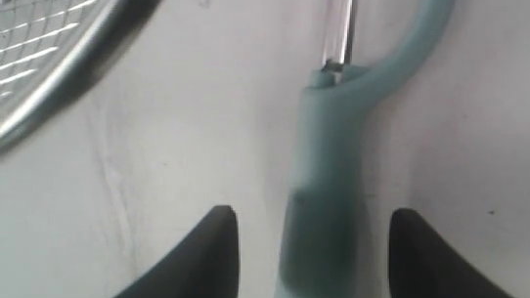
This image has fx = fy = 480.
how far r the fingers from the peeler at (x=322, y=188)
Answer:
1.6 cm.
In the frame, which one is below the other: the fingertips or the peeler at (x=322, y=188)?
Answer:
The fingertips.
